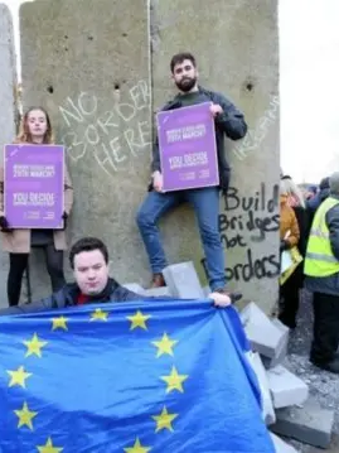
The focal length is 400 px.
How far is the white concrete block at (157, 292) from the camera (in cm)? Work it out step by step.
Endpoints: (143, 294), (171, 293)
True size: about 24.5 cm
Size in pixels = sqrt((171 - 143)^2 + (294 - 293)^2) = 28 px
Distance from the camera = focal length * true size / size in pixels = 400 * 24.5 / 28 = 350.0 cm
